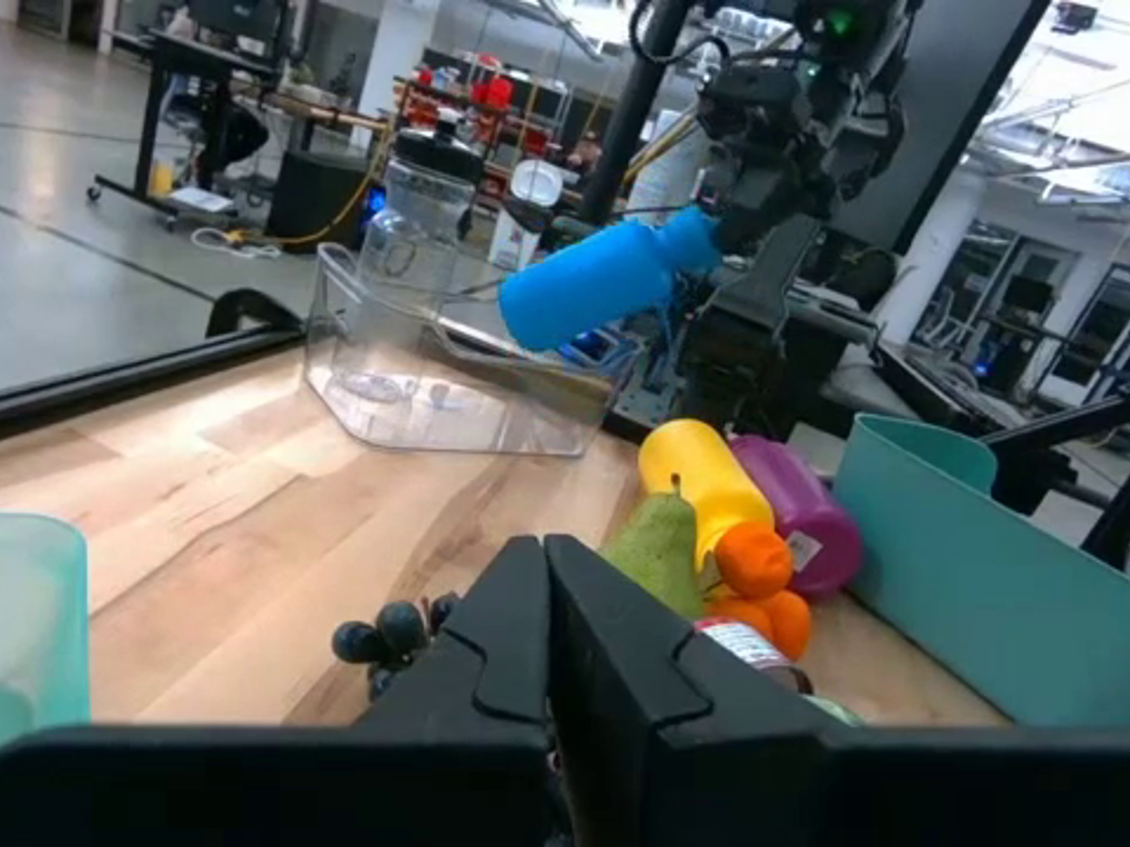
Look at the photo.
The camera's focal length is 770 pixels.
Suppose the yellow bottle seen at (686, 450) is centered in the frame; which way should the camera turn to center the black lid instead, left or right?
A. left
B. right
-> A.
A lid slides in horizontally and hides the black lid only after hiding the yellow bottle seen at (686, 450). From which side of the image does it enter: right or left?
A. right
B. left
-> A.
